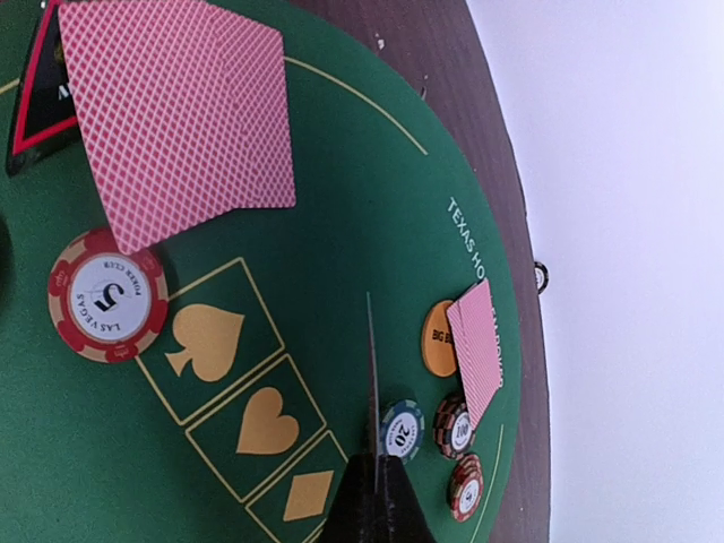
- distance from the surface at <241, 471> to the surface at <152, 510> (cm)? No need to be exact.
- Best guess: 4 centimeters.
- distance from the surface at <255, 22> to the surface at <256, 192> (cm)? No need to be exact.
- Best guess: 8 centimeters.
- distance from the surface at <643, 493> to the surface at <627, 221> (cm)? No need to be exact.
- Best guess: 39 centimeters.
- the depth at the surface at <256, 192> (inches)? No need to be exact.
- Estimated at 6 inches.
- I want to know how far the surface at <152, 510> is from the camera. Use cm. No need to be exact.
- It's about 11 centimeters away.
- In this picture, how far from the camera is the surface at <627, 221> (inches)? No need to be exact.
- Depth: 13 inches.
